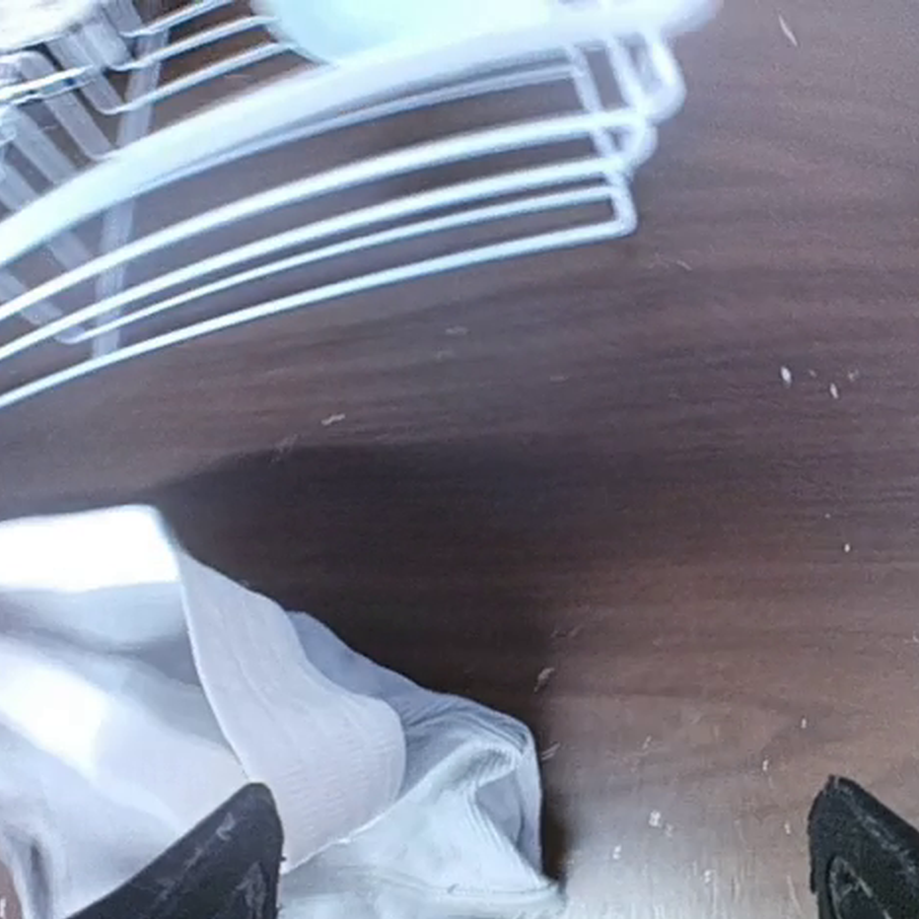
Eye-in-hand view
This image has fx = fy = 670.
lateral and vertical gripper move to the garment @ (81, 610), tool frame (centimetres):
17.6 left, 4.8 down
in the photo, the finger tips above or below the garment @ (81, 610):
below
